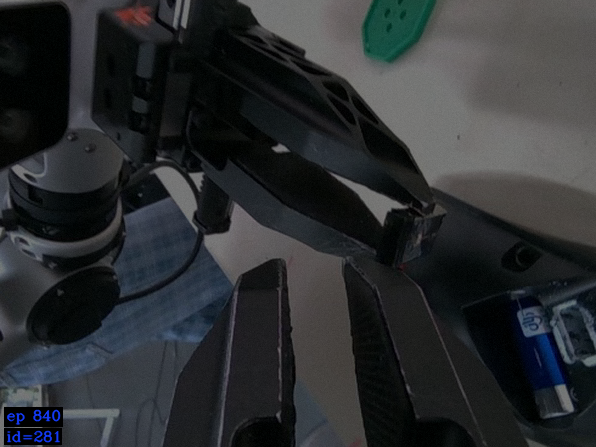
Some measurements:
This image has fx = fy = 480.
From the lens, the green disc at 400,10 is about 23.7 centimeters away.
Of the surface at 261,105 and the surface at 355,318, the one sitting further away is the surface at 261,105.
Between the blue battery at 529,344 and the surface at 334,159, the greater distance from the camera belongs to the blue battery at 529,344.
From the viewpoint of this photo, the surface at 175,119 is 13.5 centimeters away.
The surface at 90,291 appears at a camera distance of 28.9 centimeters.
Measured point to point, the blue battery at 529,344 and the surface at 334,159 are 8.9 centimeters apart.
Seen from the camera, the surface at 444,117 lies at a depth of 21.2 centimeters.
